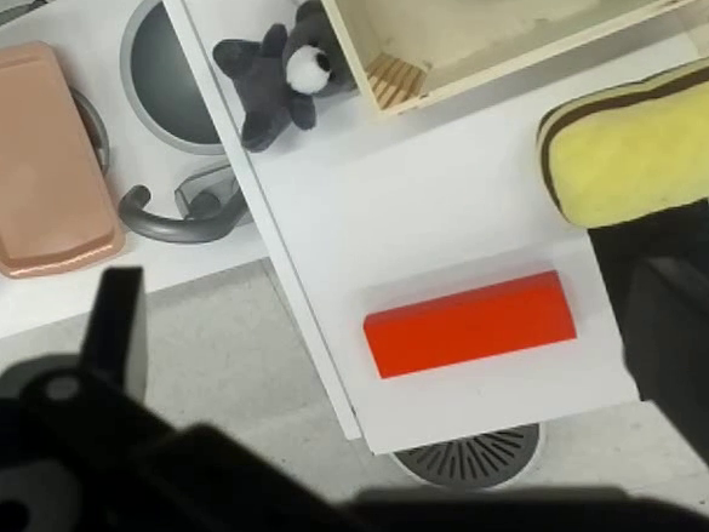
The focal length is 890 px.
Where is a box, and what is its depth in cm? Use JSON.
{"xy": [451, 13], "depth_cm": 38.3}
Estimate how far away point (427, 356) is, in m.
0.418
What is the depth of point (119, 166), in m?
0.879
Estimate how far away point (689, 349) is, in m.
0.141
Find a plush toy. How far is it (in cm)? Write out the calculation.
Location: (289, 68)
Edges: (264, 36), (307, 128)
Apparent span = √((307 - 264)² + (128 - 36)²) = 102 px
Actual span ≈ 4.5 cm
Distance from the camera = focal length · actual span / apparent span = 890 · 4.5 / 102 = 39.3 cm
